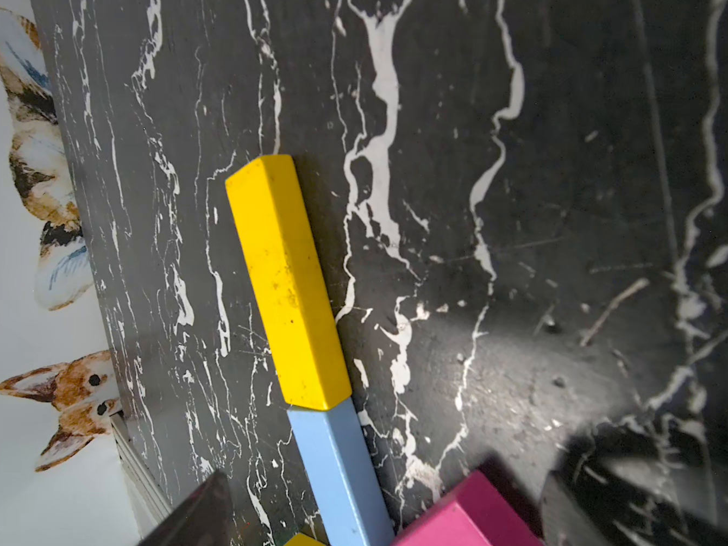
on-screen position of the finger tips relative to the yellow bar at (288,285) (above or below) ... Below
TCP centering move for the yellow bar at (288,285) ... Left: 0.037 meters / up: 0.029 meters
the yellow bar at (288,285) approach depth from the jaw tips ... 0.053 meters
